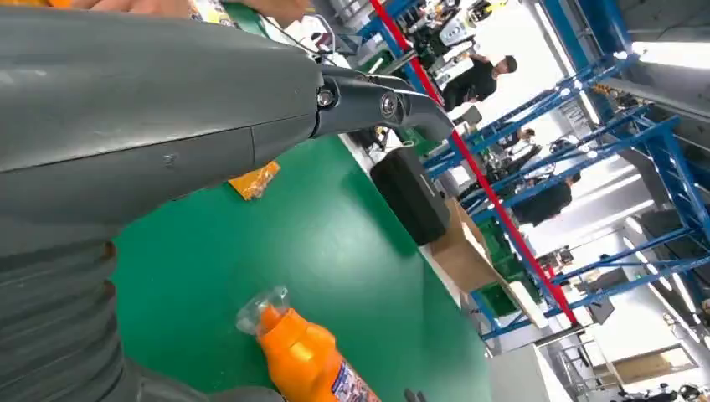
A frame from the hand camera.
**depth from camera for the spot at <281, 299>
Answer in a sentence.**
The spot at <281, 299> sits 39.5 cm from the camera.

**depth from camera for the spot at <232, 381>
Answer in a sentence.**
The spot at <232, 381> sits 34.3 cm from the camera.

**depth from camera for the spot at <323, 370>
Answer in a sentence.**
The spot at <323, 370> sits 36.4 cm from the camera.

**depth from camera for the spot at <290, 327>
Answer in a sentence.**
The spot at <290, 327> sits 37.3 cm from the camera.

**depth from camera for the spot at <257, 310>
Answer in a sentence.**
The spot at <257, 310> sits 37.9 cm from the camera.

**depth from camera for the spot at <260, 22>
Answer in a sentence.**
The spot at <260, 22> sits 85.0 cm from the camera.

